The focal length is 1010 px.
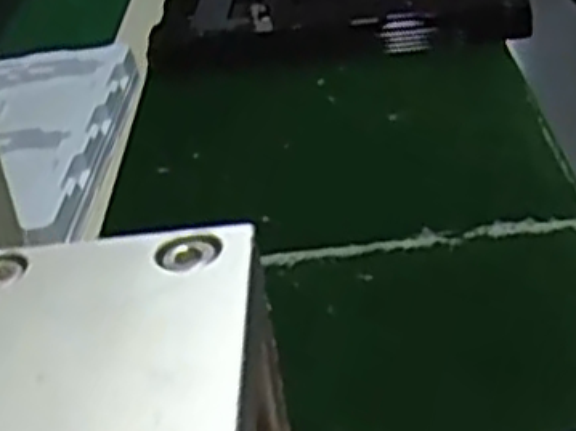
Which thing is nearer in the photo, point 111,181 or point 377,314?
point 377,314

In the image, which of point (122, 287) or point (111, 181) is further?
point (111, 181)

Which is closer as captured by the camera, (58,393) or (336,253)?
(58,393)

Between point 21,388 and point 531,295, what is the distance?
42.4 cm

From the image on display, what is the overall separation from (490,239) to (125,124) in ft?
0.97

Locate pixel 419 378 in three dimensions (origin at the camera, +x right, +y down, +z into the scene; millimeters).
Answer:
(66, 81, 508)

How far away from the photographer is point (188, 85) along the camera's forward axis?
767 mm

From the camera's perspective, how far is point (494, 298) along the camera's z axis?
526mm

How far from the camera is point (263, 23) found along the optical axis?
82.8 centimetres

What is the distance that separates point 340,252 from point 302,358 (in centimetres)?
7.5

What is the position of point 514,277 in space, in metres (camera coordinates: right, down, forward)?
(0.121, 0.033, 0.537)

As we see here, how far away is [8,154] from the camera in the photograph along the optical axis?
2.246ft

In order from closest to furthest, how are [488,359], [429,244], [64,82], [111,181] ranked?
1. [488,359]
2. [429,244]
3. [111,181]
4. [64,82]

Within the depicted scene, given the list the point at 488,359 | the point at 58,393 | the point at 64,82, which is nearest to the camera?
the point at 58,393

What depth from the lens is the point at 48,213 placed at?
1.966 ft

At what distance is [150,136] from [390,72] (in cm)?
19.0

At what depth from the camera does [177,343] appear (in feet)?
0.44

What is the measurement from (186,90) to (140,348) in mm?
639

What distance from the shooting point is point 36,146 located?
0.69 metres

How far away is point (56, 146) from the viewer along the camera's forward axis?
67.8cm

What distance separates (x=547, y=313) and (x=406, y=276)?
79 mm

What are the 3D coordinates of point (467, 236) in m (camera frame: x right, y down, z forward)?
(0.102, 0.012, 0.570)

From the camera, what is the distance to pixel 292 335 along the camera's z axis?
0.53 m
